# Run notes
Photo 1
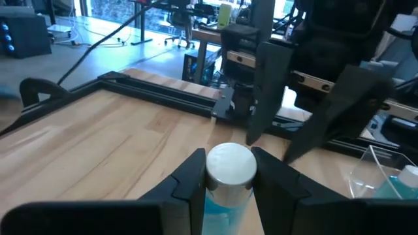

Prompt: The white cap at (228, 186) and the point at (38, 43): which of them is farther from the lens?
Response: the point at (38, 43)

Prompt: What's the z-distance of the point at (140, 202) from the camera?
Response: 3.5 cm

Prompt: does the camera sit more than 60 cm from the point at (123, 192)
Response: no

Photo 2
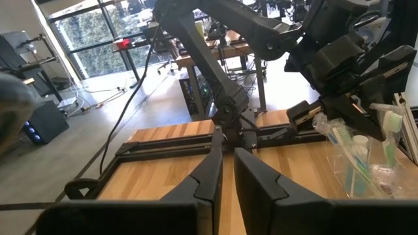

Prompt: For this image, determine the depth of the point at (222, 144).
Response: 58.0 cm

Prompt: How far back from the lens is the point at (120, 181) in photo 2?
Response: 58.2 cm

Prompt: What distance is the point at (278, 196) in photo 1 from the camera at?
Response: 6.9 cm

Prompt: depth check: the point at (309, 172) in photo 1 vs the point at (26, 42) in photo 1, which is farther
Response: the point at (26, 42) in photo 1

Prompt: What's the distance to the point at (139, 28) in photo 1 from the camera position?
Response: 456.4 cm

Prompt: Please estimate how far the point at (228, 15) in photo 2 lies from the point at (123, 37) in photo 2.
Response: 429.7 cm

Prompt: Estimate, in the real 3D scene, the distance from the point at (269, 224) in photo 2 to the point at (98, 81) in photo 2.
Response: 561.0 cm

